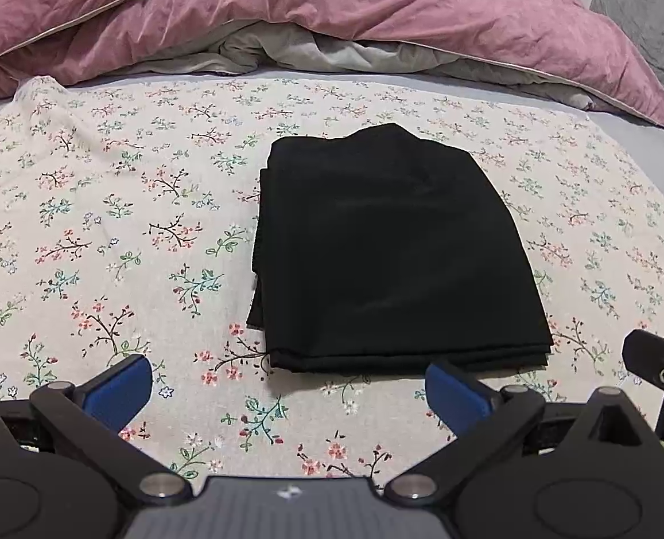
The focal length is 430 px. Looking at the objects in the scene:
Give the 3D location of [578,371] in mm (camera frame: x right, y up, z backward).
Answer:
(187, -76, -276)

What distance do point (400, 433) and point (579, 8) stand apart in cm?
105.2

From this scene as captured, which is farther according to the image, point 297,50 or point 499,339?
point 297,50

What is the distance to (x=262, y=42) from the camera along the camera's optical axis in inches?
25.70

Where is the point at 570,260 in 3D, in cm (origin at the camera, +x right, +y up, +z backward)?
(23.2, 0.8, -36.8)

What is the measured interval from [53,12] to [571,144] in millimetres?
895

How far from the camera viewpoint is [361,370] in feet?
0.853

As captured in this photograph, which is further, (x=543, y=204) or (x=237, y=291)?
(x=543, y=204)

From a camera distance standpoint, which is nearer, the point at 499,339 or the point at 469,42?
the point at 499,339

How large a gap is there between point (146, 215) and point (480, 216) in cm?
29.9

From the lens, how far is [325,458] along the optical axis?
225 millimetres

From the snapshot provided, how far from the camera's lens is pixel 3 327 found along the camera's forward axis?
0.256m

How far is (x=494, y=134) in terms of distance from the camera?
0.571 m

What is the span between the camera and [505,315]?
283mm

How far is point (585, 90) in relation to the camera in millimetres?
711

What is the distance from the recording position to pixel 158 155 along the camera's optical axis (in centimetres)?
45.1

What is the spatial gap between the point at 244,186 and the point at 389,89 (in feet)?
1.197

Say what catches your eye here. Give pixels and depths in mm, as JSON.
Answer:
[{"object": "folded black pants", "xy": [395, 249], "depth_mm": 310}, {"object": "bed", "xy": [16, 226], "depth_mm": 342}]
